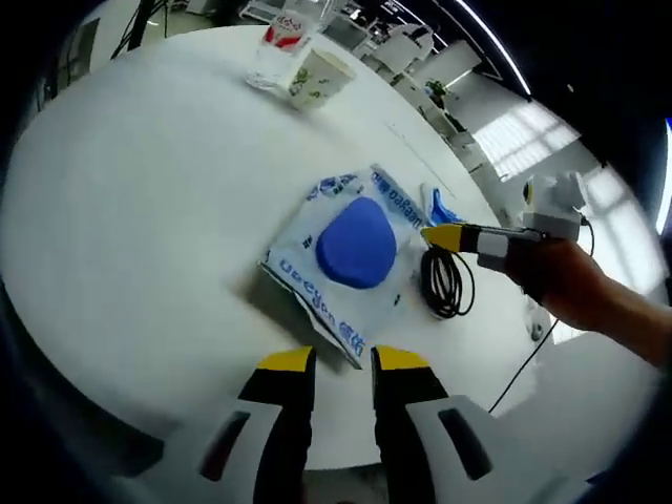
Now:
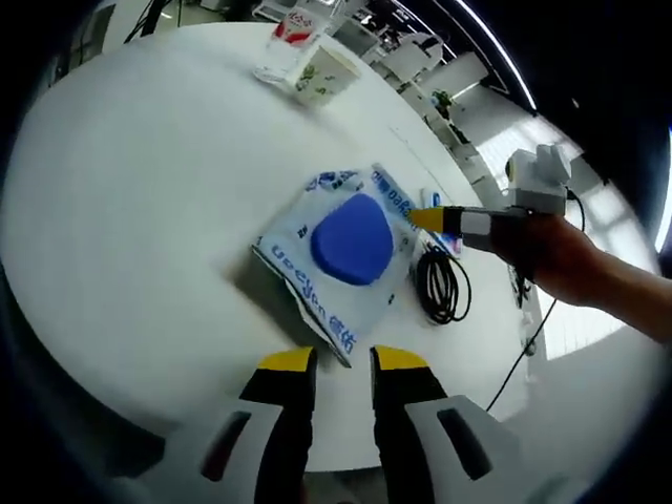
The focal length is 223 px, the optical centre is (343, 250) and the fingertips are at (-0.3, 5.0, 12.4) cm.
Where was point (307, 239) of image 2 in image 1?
[312, 249]
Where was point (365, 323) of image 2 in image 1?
[372, 326]
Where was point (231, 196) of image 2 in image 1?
[233, 211]
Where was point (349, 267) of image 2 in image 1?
[354, 272]
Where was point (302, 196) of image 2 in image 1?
[304, 206]
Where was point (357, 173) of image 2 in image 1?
[357, 176]
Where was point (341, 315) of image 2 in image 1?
[350, 320]
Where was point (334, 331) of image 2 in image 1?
[344, 336]
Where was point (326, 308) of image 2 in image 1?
[335, 315]
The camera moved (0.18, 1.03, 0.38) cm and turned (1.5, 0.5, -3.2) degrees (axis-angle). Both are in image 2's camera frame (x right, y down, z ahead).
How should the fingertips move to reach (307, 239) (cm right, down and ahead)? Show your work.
Match in image 1: (312, 249)
Lens distortion: small
Corrected for the turn = (312, 249) rotated by (-1.5, -0.5, 3.2) degrees = (310, 253)
Disparity in y = 253 - 239 = 14 px
Pixels from centre = 253 - 250 = 3 px
Depth = (focal length × move down - pixels from centre × move ahead) / disparity = (223 × 1.03 - 3 × 0.38) / 14 = (229.69 - 1.14) / 14 = 228.55 / 14 = 16.3 cm
Right of the camera = (x - centre x) × depth / focal length = (307 - 343) × 16.3 / 223 = -2.6 cm
Down from the camera = (y - centre y) × depth / focal length = (239 - 250) × 16.3 / 223 = -0.8 cm
From the fingertips = (right, down, depth) - fingertips = (-2.6, -0.8, 16.3) - (-0.3, 5.0, 12.4) = (-2.3, -5.8, 3.9) cm
Between the fingers? no
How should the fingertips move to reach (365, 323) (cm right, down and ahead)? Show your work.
Match in image 1: (372, 326)
Lens distortion: small
Corrected for the turn = (372, 326) rotated by (-1.5, -0.5, 3.2) degrees = (366, 334)
Disparity in y = 334 - 323 = 11 px
Pixels from centre = 334 - 250 = 84 px
Depth = (focal length × move down - pixels from centre × move ahead) / disparity = (223 × 1.03 - 84 × 0.38) / 11 = (229.69 - 31.92) / 11 = 197.77 / 11 = 18.0 cm
Right of the camera ≈ 1.9 cm
Down from the camera ≈ 6.2 cm
From the fingertips = (right, down, depth) - fingertips = (1.9, 6.2, 18.0) - (-0.3, 5.0, 12.4) = (2.2, 1.2, 5.6) cm
Between the fingers? no
